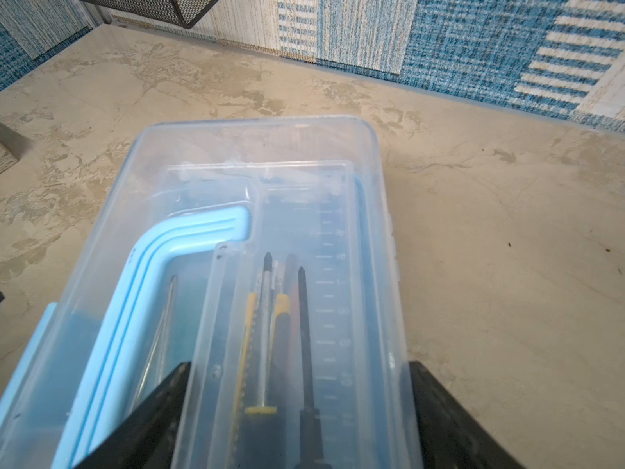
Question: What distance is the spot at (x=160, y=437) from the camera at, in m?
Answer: Approximately 0.072 m.

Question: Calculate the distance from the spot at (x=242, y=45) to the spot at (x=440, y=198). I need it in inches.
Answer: Approximately 16.2 in.

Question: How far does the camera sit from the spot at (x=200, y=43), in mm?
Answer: Approximately 443 mm.

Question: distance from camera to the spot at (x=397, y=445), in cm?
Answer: Approximately 8.8 cm.

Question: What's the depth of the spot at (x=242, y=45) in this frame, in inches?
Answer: Approximately 17.7 in.

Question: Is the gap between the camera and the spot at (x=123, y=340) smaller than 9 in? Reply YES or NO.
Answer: YES.

